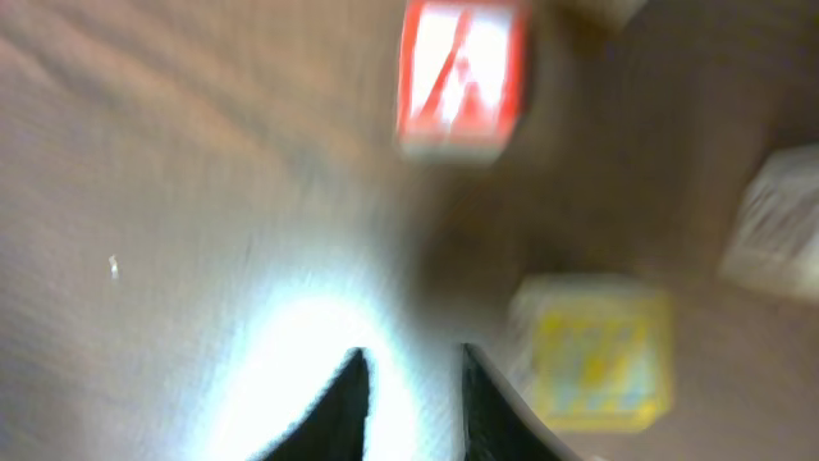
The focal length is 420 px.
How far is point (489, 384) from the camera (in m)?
0.073
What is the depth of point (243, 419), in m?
0.144
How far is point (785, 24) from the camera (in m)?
0.123
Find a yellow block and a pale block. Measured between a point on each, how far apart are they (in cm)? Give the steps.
Yellow block: at (595, 352), depth ≈ 10.3 cm
Pale block: at (774, 223), depth ≈ 11.8 cm
Offset across the image ≈ 6.7 cm
Depth offset = 11.8 − 10.3 = 1.5 cm
Straight-line distance = √(offset across the image² + depth offset²) = √(6.7² + 1.5²) = 6.9 cm
